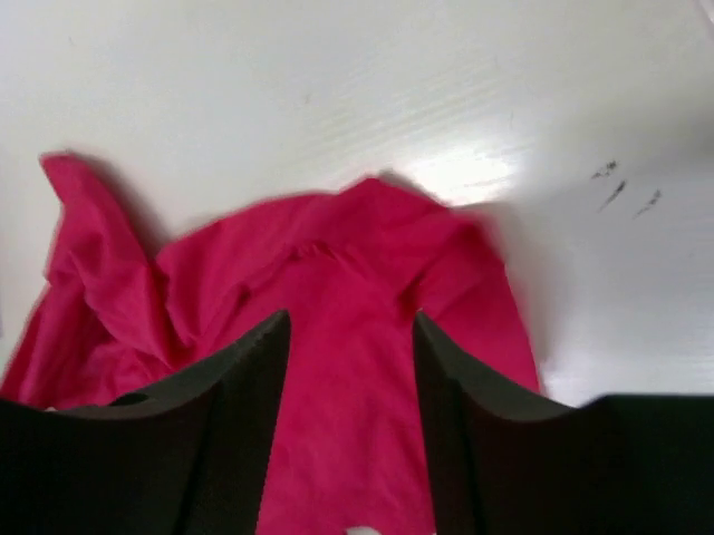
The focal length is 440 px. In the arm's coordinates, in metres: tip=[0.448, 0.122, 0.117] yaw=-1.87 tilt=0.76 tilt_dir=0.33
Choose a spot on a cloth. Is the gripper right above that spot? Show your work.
Cloth: at (335, 279)
Spot straight below the gripper: (439, 261)
Gap right in the picture ~ -0.064 m
Gap up in the picture ~ -0.020 m
Picture right, in the arm's axes = (cos(yaw), sin(yaw)) = (cos(-1.87), sin(-1.87)) = (-0.295, -0.956)
Picture up, in the arm's axes = (-sin(yaw), cos(yaw)) = (0.956, -0.295)
Move = gap right * picture right + gap up * picture up = -0.064 * (-0.295, -0.956) + (-0.020) * (0.956, -0.295) = (0.000, 0.067) m
Goal = tip + move = (0.448, 0.122) + (0.000, 0.067) = (0.448, 0.189) m
Length of the move = sqrt(0.000**2 + 0.067**2) = 0.067 m
Lined up (within 0.02 m)? 0.067 >= 0.02, so no
